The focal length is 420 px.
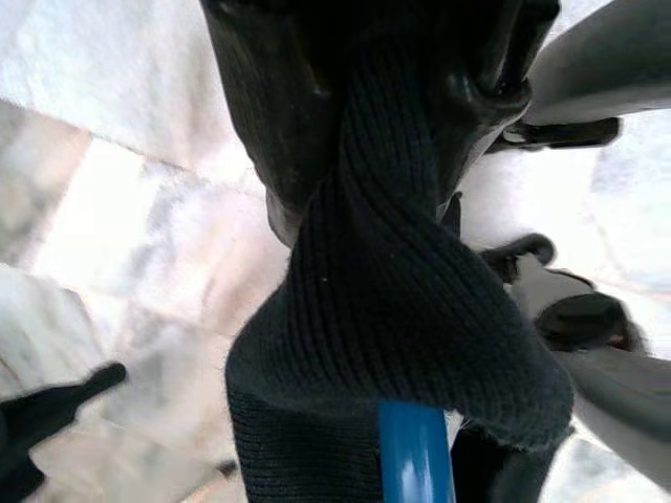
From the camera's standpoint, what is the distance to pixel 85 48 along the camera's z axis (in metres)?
0.760

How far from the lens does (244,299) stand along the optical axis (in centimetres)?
79.7

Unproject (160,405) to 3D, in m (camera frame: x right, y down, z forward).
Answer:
(-0.355, 0.302, 0.855)

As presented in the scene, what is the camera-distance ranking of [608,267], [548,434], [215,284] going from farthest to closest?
[215,284]
[608,267]
[548,434]

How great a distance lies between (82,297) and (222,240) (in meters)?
0.317

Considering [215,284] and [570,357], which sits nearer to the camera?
[570,357]

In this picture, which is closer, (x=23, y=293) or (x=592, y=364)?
(x=592, y=364)

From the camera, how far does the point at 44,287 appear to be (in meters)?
0.840

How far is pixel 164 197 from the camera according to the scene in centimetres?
78.2

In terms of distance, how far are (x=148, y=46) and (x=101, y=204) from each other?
0.988ft

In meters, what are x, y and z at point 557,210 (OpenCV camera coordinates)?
(0.358, -0.075, 0.683)

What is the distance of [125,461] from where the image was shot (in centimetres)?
88.0

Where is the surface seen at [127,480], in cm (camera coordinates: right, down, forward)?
(-44.0, 47.4, 88.5)

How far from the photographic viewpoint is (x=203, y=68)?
2.445 feet

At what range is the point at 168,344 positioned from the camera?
829mm

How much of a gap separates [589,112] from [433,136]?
280 mm

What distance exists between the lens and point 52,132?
0.788 meters

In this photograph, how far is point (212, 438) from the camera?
2.814 feet

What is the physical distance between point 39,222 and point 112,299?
0.206 meters

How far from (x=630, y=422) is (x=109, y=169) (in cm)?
84.5

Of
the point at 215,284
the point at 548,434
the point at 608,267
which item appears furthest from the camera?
the point at 215,284

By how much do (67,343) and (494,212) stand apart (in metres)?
0.859
